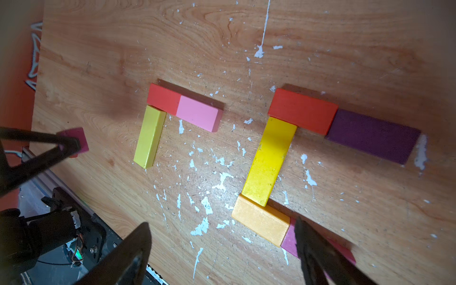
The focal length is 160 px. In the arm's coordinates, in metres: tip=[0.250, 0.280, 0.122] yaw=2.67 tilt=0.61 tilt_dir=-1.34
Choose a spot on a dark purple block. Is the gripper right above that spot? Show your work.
Dark purple block: at (387, 140)
Going straight down, the gripper lands at: (258, 186)
Offset right in the picture ≈ 0.108 m
Offset up in the picture ≈ 0.050 m
Picture right, in the arm's axes = (cos(yaw), sin(yaw)) = (cos(2.67), sin(2.67)) = (-0.891, 0.454)
Picture up, in the arm's axes = (-sin(yaw), cos(yaw)) = (-0.454, -0.891)
Move = offset right * picture right + offset up * picture up = 0.108 * (-0.891, 0.454) + 0.050 * (-0.454, -0.891) = (-0.119, 0.004) m
Goal = tip + move = (0.250, 0.280) + (-0.119, 0.004) = (0.131, 0.284) m
Distance to move = sqrt((-0.119)^2 + 0.004^2) = 0.119 m
Lined up (within 0.02 m)? 0.119 >= 0.02, so no
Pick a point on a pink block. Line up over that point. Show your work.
Pink block: at (200, 114)
Going straight down, the gripper lands at: (258, 186)
Offset right in the picture ≈ -0.075 m
Offset up in the picture ≈ 0.079 m
Picture right, in the arm's axes = (cos(yaw), sin(yaw)) = (cos(2.67), sin(2.67)) = (-0.891, 0.454)
Picture up, in the arm's axes = (-sin(yaw), cos(yaw)) = (-0.454, -0.891)
Move = offset right * picture right + offset up * picture up = -0.075 * (-0.891, 0.454) + 0.079 * (-0.454, -0.891) = (0.031, -0.104) m
Goal = tip + move = (0.250, 0.280) + (0.031, -0.104) = (0.281, 0.176) m
Distance to move = sqrt(0.031^2 + (-0.104)^2) = 0.109 m
Lined up before the move (within 0.02 m)? 0.109 >= 0.02, so no
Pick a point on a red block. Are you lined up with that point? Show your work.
Red block: at (307, 112)
Going straight down, the gripper lands at: (258, 186)
Offset right in the picture ≈ 0.049 m
Offset up in the picture ≈ 0.076 m
Picture right, in the arm's axes = (cos(yaw), sin(yaw)) = (cos(2.67), sin(2.67)) = (-0.891, 0.454)
Picture up, in the arm's axes = (-sin(yaw), cos(yaw)) = (-0.454, -0.891)
Move = offset right * picture right + offset up * picture up = 0.049 * (-0.891, 0.454) + 0.076 * (-0.454, -0.891) = (-0.078, -0.045) m
Goal = tip + move = (0.250, 0.280) + (-0.078, -0.045) = (0.172, 0.235) m
Distance to move = sqrt((-0.078)^2 + (-0.045)^2) = 0.090 m
Lined up (within 0.02 m)? 0.090 >= 0.02, so no
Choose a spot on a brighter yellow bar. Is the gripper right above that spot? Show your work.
Brighter yellow bar: at (279, 130)
Going straight down, the gripper lands at: (258, 186)
Offset right in the picture ≈ 0.022 m
Offset up in the picture ≈ 0.058 m
Picture right, in the arm's axes = (cos(yaw), sin(yaw)) = (cos(2.67), sin(2.67)) = (-0.891, 0.454)
Picture up, in the arm's axes = (-sin(yaw), cos(yaw)) = (-0.454, -0.891)
Move = offset right * picture right + offset up * picture up = 0.022 * (-0.891, 0.454) + 0.058 * (-0.454, -0.891) = (-0.046, -0.042) m
Goal = tip + move = (0.250, 0.280) + (-0.046, -0.042) = (0.204, 0.238) m
Distance to move = sqrt((-0.046)^2 + (-0.042)^2) = 0.062 m
Lined up (within 0.02 m)? 0.062 >= 0.02, so no
